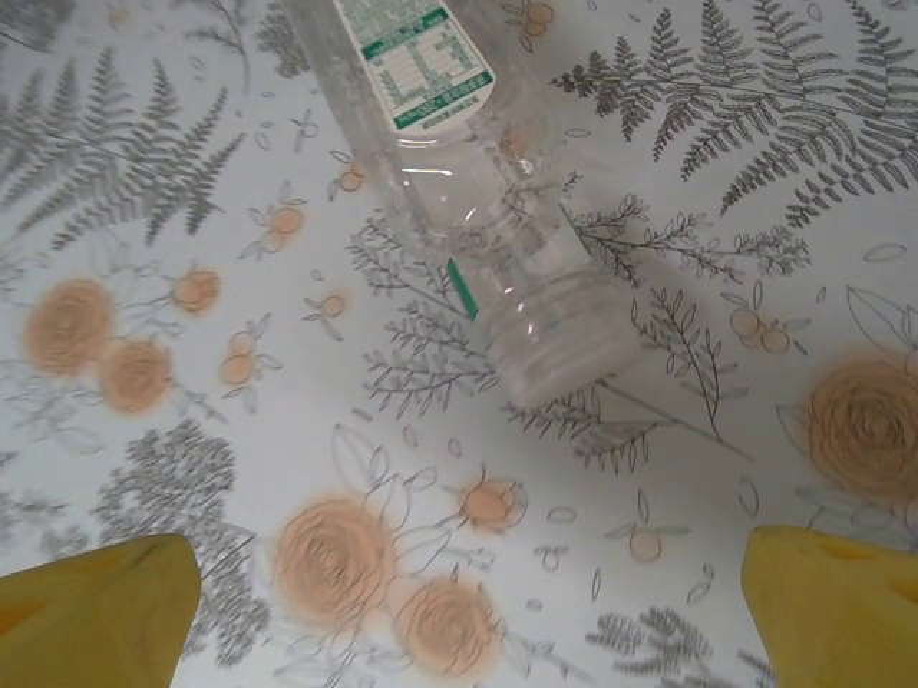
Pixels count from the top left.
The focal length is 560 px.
how much sideways and how much vertical for the gripper to target the green label at pixel [453, 273]
(in cm) Round it. Digits only. Positive means right and up.
(0, 2)
what's the forward distance to the green label at pixel [453, 273] from the fingertips along the gripper's axis
(in cm) Round it. Digits only.
9
Teleop check — nudging the hand 5.3 cm forward, would it still be short of the bottle? (yes/no)
Yes.
Calculate the gripper-frame translation, excluding approach, that aligns the gripper with the bottle. (in cm) Round it. Digits only. Count right and up as positive.
(0, 6)
